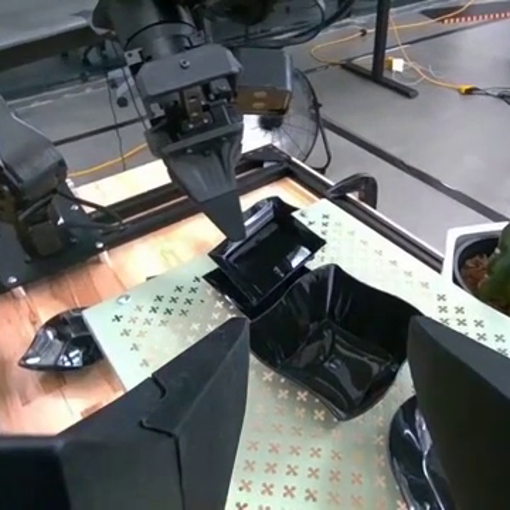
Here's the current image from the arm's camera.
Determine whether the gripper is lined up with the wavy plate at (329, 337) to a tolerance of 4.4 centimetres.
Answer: nope
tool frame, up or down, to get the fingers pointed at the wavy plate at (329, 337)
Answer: down
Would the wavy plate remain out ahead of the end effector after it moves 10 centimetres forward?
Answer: yep
